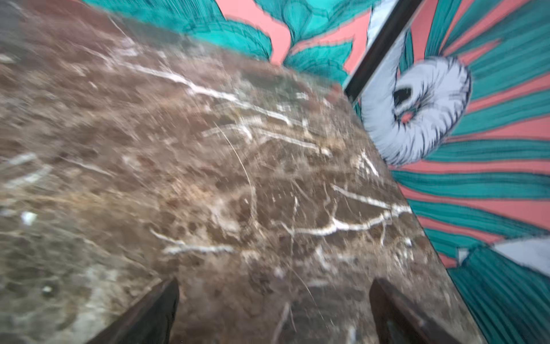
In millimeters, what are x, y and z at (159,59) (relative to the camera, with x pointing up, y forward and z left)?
(151, 265, 154)

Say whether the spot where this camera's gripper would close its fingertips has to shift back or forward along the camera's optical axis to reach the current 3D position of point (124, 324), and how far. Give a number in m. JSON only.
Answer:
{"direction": "back", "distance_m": 0.029}

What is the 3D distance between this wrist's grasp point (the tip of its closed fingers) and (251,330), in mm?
56

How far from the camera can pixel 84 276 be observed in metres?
0.116

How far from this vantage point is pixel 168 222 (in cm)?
14.9

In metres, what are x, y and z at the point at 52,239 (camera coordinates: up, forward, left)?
(-0.037, 0.121, 0.138)

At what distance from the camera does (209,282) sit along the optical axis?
0.135 metres

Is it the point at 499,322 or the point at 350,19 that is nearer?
the point at 499,322

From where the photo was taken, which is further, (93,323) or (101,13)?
(101,13)

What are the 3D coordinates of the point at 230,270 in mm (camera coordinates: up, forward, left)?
(-65, 143, 31)

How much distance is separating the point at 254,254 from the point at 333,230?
85 mm

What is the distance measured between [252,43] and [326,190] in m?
0.332

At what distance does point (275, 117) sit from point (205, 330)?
22.9cm

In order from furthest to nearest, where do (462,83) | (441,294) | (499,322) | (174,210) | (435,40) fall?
(435,40) → (462,83) → (499,322) → (441,294) → (174,210)

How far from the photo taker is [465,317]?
183 millimetres

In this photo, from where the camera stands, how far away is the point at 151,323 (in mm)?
75

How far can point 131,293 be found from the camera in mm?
118

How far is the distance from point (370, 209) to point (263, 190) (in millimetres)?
130

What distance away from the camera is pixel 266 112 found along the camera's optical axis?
0.273 m

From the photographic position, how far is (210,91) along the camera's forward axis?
0.851ft

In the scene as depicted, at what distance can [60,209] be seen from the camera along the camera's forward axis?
132 mm

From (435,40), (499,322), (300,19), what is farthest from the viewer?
(300,19)

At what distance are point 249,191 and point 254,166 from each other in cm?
3.1

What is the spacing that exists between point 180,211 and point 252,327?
0.094 meters

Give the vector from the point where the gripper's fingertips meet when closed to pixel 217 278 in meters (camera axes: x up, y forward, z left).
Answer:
(-0.017, 0.043, 0.038)

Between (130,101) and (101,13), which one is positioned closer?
(130,101)

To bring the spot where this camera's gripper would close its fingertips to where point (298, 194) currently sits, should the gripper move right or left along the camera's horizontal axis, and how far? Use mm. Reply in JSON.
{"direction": "right", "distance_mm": 28}
